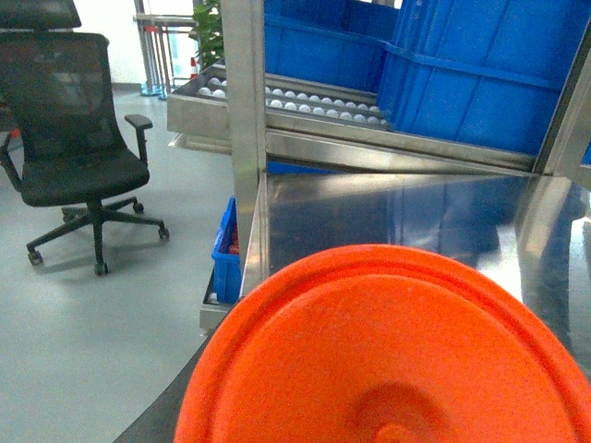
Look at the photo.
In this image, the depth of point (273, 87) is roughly 1107 mm.
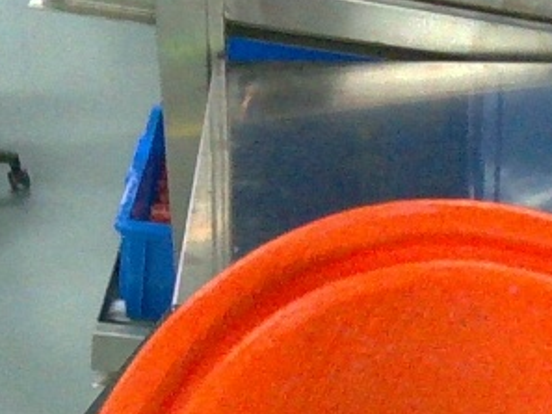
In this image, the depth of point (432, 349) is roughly 85 mm.
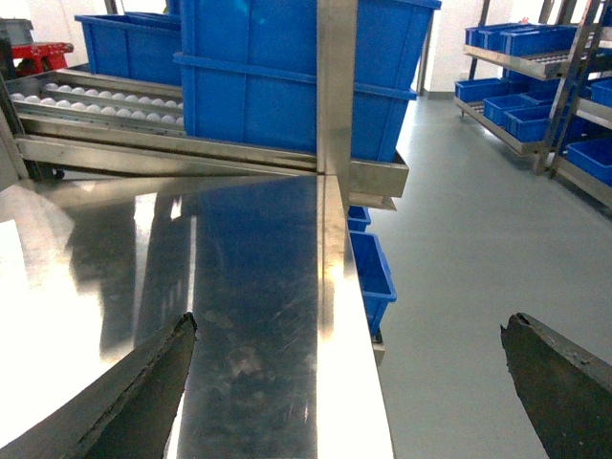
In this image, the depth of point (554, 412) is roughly 81 mm.
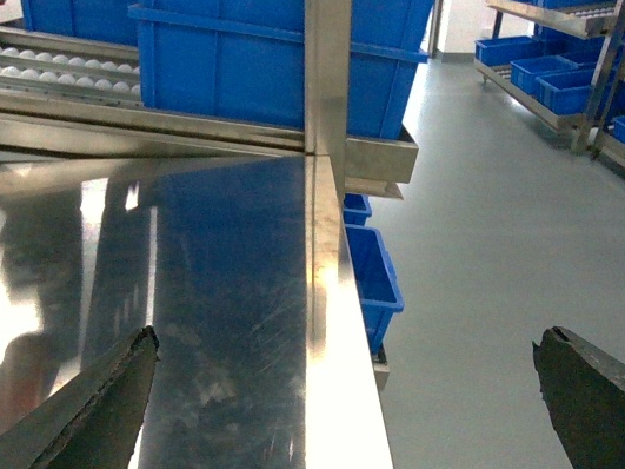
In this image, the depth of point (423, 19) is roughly 722 mm.
